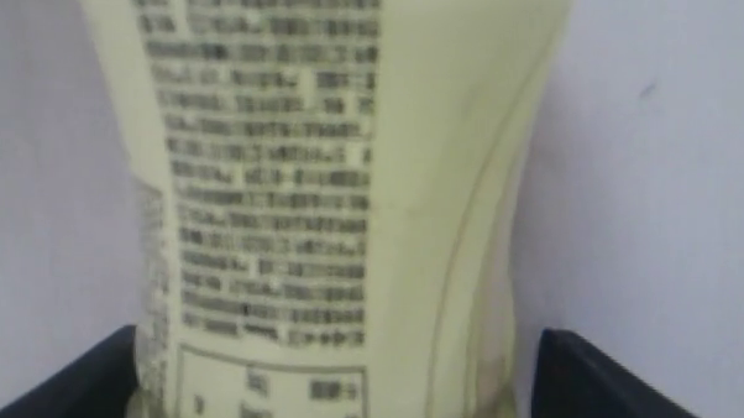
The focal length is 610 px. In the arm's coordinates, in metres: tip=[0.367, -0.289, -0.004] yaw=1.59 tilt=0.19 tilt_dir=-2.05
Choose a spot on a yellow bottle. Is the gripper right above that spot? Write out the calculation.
Yellow bottle: pixel (328, 239)
Going straight down, the gripper lands at: (369, 332)
Offset right in the picture ≈ 0.004 m
Offset up in the picture ≈ 0.043 m
Picture right, in the arm's axes = (cos(yaw), sin(yaw)) = (cos(1.59), sin(1.59)) = (-0.019, 1.000)
Picture up, in the arm's axes = (-sin(yaw), cos(yaw)) = (-1.000, -0.019)
Move = offset right × picture right + offset up × picture up = 0.004 × (-0.019, 1.000) + 0.043 × (-1.000, -0.019) = (-0.043, 0.003) m
Goal = tip + move = (0.367, -0.289) + (-0.043, 0.003) = (0.324, -0.286) m
Length of the move = √((-0.043)² + 0.003²) = 0.043 m
Lined up (within 0.02 m)? 0.043 ≥ 0.02, so no
